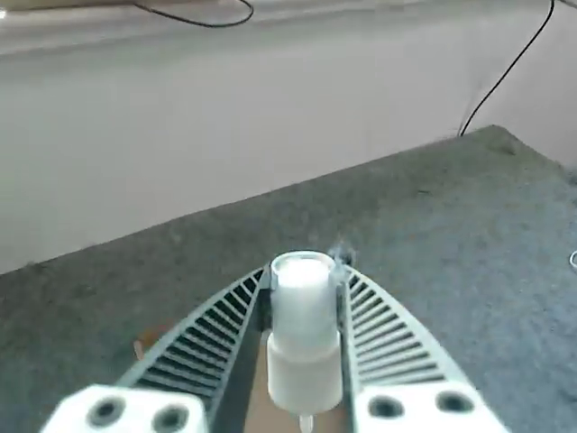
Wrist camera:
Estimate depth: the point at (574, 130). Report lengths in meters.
0.856 meters from the camera.
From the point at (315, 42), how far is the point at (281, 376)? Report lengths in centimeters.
About 42.1 centimeters.
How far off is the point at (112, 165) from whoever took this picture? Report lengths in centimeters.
It's 44.5 centimeters away.
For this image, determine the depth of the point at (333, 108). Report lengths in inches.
The camera is 21.4 inches from the point at (333, 108).
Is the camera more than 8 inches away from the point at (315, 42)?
Yes.
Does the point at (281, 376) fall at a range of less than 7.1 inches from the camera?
Yes.
